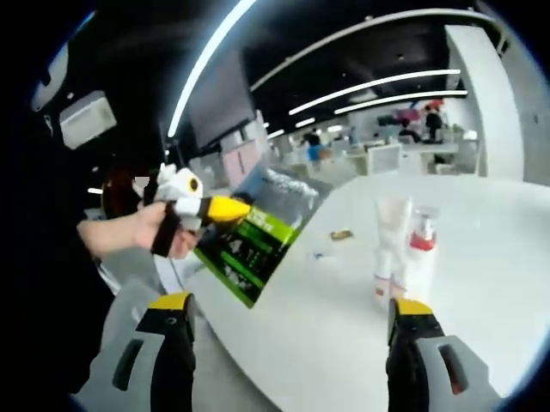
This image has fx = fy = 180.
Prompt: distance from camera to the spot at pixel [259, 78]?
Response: The depth is 292 cm.

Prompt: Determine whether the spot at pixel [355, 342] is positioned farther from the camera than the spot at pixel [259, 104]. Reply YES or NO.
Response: NO

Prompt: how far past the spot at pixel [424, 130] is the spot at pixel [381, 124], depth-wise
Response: About 98 cm.

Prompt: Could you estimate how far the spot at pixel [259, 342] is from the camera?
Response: Depth: 26 cm.

